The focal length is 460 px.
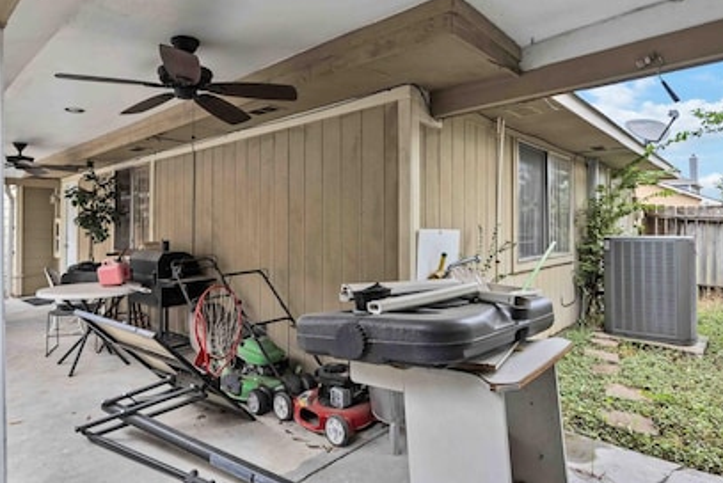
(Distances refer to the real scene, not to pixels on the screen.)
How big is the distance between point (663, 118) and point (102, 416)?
5.28 meters

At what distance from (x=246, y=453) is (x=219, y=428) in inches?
16.7

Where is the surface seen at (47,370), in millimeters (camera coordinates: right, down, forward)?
(-3077, 1255, 4208)

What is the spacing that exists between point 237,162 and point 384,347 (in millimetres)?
3427

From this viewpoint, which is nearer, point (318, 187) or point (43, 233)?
point (318, 187)

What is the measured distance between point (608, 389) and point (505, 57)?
2.83m

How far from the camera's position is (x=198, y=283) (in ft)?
16.1

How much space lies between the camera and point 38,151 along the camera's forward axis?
6240 mm

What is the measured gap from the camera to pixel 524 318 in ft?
6.85

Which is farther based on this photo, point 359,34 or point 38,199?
point 38,199

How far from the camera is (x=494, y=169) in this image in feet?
14.7

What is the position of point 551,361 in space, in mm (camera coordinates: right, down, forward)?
(769, 494, 1983)

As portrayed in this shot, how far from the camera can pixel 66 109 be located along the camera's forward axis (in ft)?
13.8

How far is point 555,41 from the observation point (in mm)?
2920

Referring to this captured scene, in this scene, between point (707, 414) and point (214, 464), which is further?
point (707, 414)

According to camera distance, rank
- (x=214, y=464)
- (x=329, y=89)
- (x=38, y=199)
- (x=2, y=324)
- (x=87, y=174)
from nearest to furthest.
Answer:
(x=2, y=324)
(x=214, y=464)
(x=329, y=89)
(x=87, y=174)
(x=38, y=199)

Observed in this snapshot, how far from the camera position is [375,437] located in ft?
9.91

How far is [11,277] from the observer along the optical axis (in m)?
8.62

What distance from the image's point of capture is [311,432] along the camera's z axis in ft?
10.0

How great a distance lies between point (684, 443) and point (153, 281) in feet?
14.8

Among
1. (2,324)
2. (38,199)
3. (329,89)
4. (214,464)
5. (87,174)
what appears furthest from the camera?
(38,199)

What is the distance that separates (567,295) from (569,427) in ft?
10.5

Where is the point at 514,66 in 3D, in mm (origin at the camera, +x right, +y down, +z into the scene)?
(940, -1103, 2982)
